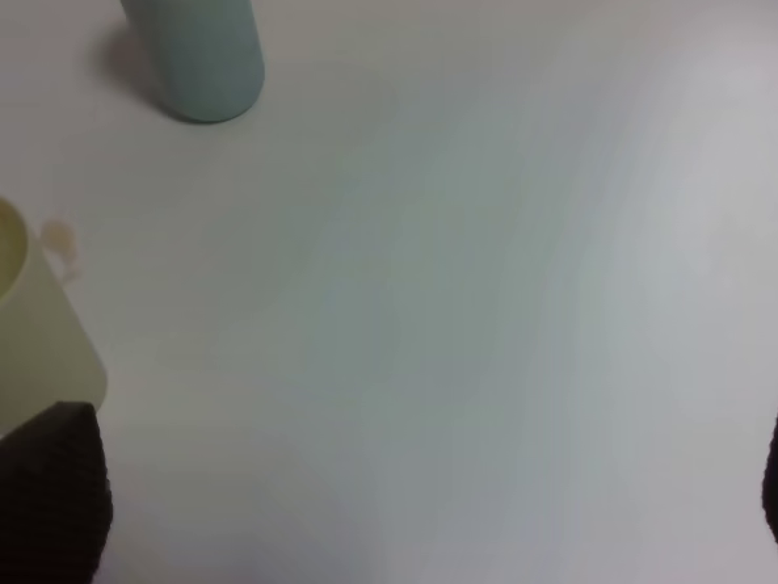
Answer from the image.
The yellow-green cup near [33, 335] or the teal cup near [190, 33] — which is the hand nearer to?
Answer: the yellow-green cup
